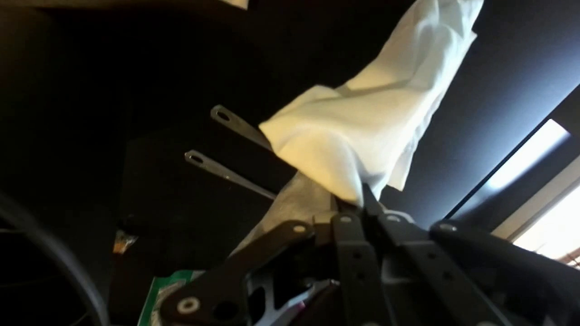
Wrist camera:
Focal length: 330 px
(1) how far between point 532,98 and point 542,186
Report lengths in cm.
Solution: 82.6
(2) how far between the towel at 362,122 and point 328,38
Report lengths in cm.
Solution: 23.5
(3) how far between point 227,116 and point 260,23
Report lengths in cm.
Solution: 11.6
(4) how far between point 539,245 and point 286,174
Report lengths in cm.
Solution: 101.9
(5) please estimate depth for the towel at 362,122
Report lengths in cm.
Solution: 15.8
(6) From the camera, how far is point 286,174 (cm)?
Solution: 46.0
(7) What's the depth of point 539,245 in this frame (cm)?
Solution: 105.3
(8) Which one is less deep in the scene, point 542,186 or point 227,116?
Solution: point 227,116
